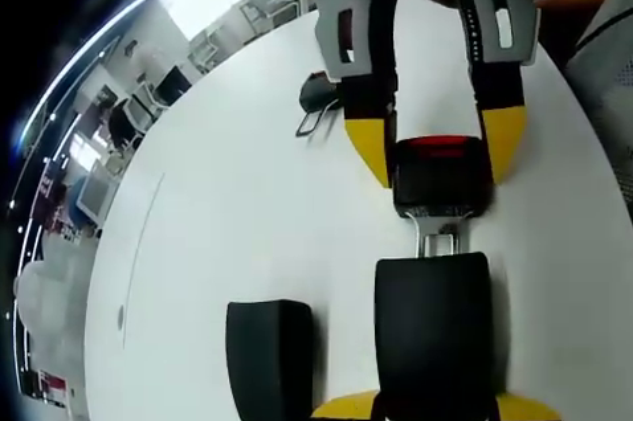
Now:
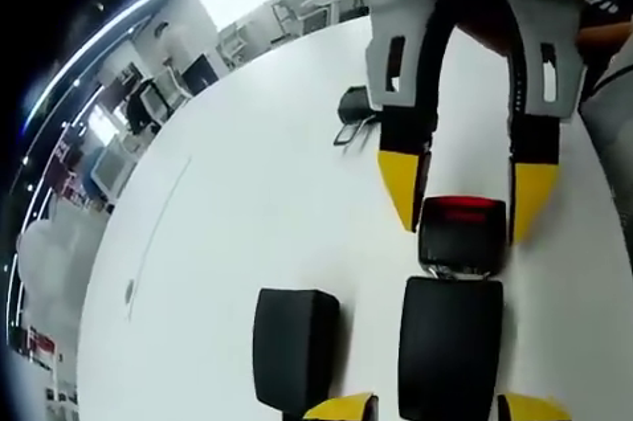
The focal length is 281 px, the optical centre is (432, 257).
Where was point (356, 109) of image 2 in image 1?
[318, 95]
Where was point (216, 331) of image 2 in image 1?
[200, 348]
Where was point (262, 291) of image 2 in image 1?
[230, 306]
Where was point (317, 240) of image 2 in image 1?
[285, 240]
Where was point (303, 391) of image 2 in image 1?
[281, 409]
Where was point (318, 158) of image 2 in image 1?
[282, 152]
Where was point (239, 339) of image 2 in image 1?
[221, 355]
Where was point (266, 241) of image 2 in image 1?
[237, 248]
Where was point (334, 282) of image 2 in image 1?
[305, 285]
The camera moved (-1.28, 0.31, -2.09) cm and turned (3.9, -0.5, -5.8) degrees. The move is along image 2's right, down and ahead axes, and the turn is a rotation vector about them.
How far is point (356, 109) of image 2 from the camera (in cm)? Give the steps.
Same point in image 1: (318, 95)
Lens distortion: too large to triangulate
Depth ≈ 22.9 cm
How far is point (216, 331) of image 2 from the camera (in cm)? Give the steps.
Same point in image 1: (200, 348)
Lens distortion: too large to triangulate
Depth ≈ 18.0 cm
